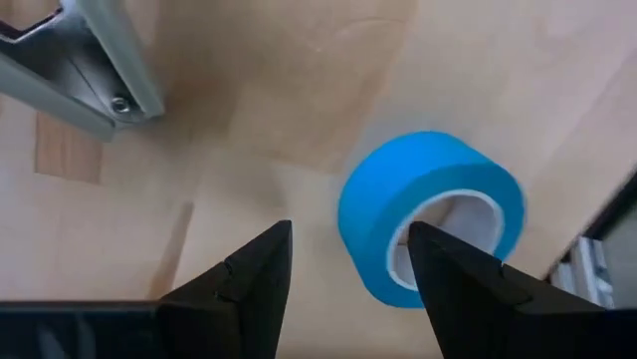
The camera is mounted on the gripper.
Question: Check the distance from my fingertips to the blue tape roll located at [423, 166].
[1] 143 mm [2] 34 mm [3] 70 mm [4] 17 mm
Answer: 2

